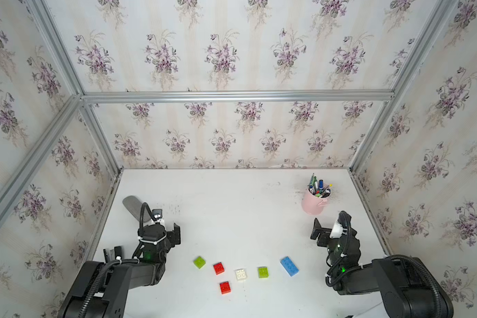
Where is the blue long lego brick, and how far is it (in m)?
(291, 268), 0.895 m
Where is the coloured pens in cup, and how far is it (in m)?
(316, 187), 1.027 m
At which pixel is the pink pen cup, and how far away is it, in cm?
(312, 204), 99.1 cm
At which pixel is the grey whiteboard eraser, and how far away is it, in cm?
(131, 202), 104.7 cm
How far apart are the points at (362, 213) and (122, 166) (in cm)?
112.9
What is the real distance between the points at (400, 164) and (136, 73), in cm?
105.5
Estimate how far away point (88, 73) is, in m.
0.901
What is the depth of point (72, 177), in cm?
93.1
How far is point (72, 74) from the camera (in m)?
0.868
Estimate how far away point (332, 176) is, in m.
1.236
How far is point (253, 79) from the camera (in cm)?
94.8
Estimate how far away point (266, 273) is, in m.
0.879
